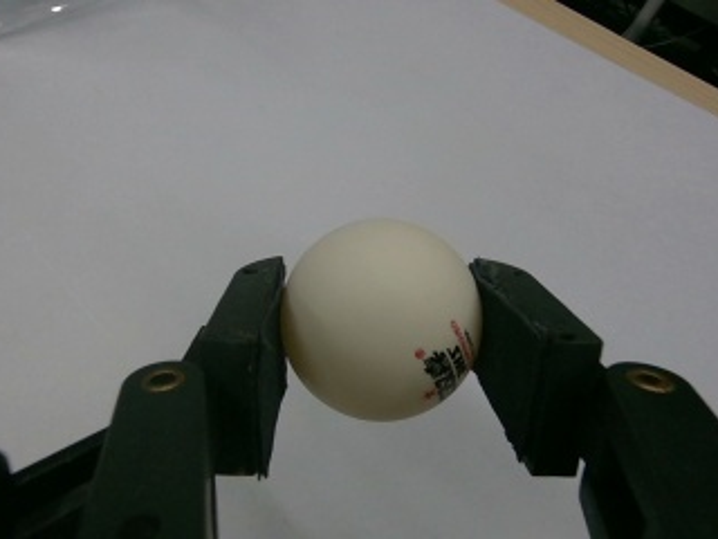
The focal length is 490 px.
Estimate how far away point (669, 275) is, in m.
0.249
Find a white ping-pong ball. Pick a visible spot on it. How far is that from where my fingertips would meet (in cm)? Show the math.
Where the fingertips would meet: pixel (376, 297), depth: about 11.2 cm
White ping-pong ball: pixel (380, 317), depth: about 7.9 cm
Forward = object depth - fingertip depth = 7.9 - 11.2 = -3.3 cm
Right of the fingertips: about -0.2 cm
Down from the fingertips: about 0.1 cm
Distance = sqrt(forward^2 + right^2 + down^2) = sqrt((-3.3)^2 + (-0.2)^2 + 0.1^2) = 3.3 cm
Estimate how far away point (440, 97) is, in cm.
30.4
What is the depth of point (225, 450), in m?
0.075
